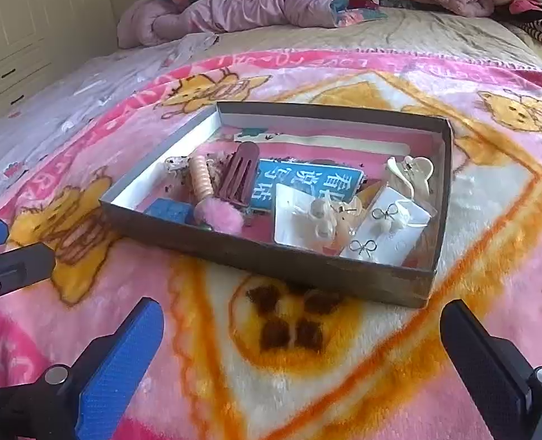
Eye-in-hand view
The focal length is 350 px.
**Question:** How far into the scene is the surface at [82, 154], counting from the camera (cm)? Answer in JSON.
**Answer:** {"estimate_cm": 49.2}

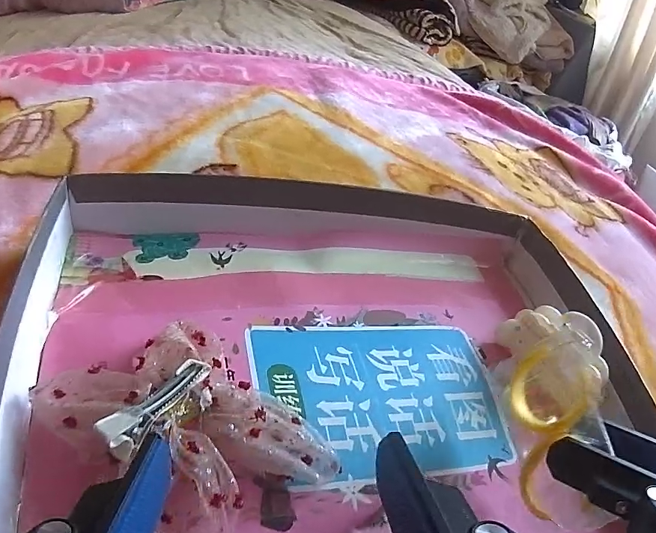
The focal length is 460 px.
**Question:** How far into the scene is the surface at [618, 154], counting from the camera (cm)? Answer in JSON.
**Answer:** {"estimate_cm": 119.5}

